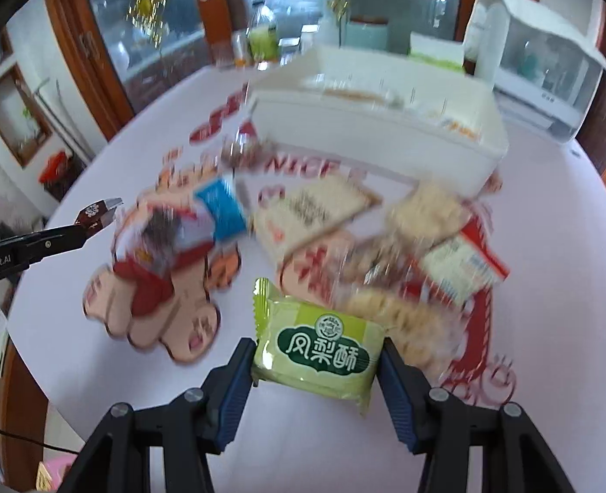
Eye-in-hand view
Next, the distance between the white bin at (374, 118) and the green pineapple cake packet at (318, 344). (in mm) around 224 mm
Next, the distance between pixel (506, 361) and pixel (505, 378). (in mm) around 16 mm
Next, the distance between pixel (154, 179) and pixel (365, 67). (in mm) around 396 mm
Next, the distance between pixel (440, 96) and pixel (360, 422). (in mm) around 481 mm
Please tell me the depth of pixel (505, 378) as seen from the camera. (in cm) around 15.9 cm
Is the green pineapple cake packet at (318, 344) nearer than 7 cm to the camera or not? no
